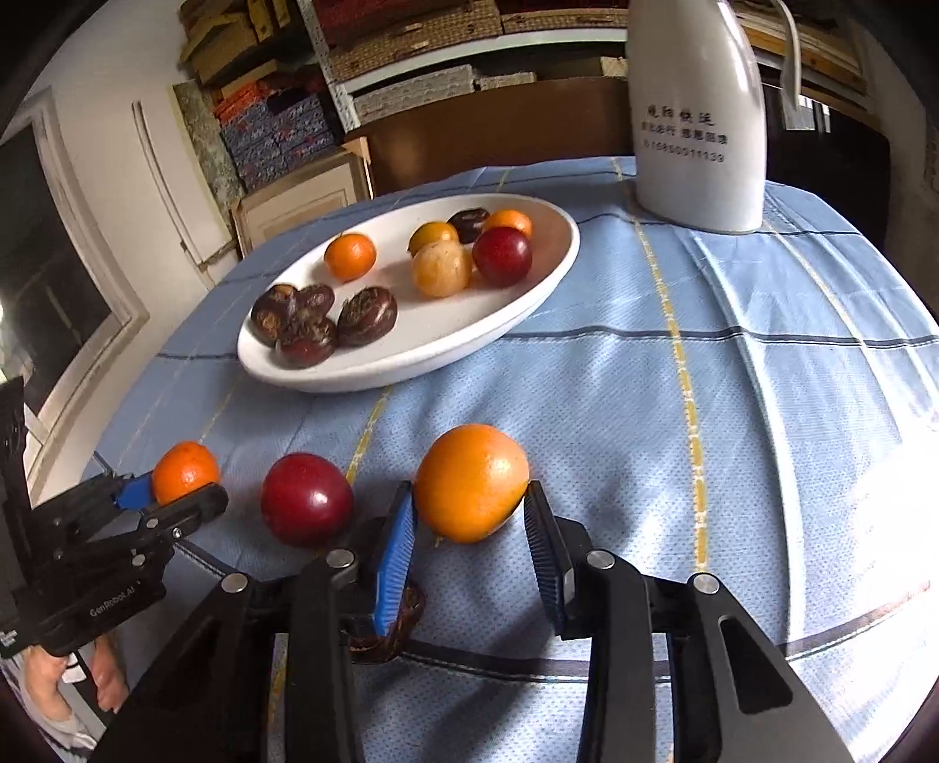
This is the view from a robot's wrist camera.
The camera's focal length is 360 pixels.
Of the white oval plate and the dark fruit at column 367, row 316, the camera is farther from the dark fruit.
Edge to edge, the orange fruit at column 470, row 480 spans 3.4 centimetres.
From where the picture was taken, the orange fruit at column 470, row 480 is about 10.7 centimetres away.
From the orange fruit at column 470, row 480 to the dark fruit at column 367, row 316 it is 14.0 centimetres.
